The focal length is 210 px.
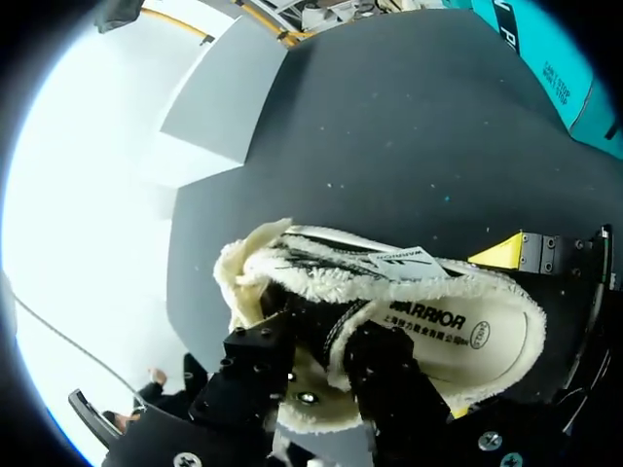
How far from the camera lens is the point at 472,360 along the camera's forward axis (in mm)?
81

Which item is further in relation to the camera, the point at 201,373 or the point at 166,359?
the point at 166,359

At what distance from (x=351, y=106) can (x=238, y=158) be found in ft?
0.58

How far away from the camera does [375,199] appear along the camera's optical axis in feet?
0.53

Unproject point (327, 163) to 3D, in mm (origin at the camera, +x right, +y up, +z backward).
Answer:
(10, 75, -195)

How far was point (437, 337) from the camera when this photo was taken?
0.10 m

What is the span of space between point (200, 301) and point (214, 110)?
1.034 ft

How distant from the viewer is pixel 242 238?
0.837 feet

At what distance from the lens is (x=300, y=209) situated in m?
0.21

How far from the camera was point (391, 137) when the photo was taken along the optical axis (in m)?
0.16

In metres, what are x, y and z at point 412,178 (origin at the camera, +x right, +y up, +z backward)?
(0.075, 0.048, -0.146)

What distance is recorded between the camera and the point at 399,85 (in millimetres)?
156

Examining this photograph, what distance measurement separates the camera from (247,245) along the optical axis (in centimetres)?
12.9

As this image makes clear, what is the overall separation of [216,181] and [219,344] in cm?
27.9

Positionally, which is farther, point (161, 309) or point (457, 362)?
point (161, 309)

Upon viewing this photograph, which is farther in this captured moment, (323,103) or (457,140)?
(323,103)

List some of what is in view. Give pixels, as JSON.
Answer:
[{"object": "tongue", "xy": [340, 324]}]

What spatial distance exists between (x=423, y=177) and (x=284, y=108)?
0.721 feet
